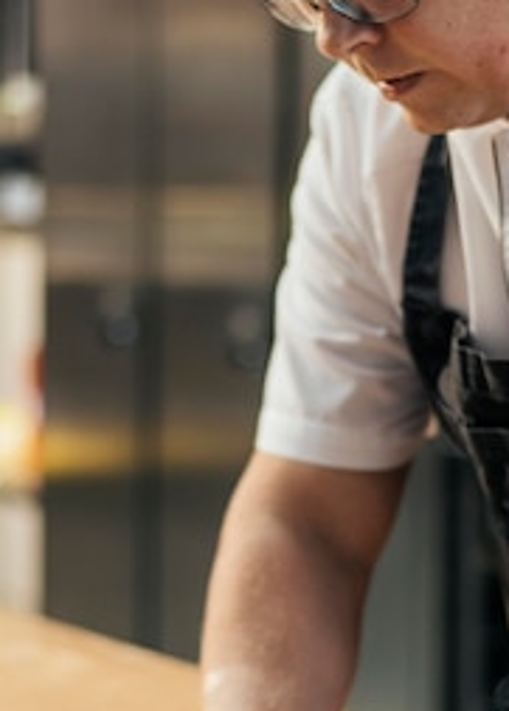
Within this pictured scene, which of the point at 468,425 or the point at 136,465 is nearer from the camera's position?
the point at 468,425

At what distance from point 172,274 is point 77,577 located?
0.60 m

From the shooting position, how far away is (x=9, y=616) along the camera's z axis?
2701mm

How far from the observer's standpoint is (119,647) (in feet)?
8.57

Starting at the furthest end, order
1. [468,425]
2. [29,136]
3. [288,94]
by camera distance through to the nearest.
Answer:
1. [29,136]
2. [288,94]
3. [468,425]

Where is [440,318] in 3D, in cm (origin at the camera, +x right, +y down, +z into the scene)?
(16, -3, 213)

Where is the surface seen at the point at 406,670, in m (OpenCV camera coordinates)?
(0.25, 0.51, 3.96)

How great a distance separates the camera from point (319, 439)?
2.23 meters

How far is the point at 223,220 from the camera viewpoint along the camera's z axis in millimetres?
4237

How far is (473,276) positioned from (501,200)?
0.27 ft

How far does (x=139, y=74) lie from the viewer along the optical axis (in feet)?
14.4

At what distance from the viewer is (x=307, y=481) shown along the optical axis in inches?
88.4

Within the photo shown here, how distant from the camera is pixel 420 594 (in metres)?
3.91

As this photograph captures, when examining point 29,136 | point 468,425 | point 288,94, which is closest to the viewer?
point 468,425

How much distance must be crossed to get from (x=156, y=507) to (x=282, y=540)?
2.24m

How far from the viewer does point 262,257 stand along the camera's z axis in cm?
416

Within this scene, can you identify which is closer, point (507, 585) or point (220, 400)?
point (507, 585)

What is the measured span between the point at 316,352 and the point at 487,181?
267 millimetres

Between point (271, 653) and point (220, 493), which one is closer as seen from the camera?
point (271, 653)

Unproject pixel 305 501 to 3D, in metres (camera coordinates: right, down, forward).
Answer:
(0.05, 0.13, 2.24)

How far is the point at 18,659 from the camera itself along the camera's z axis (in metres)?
2.54

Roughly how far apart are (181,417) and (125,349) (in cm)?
17

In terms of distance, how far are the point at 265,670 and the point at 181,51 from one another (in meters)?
2.35
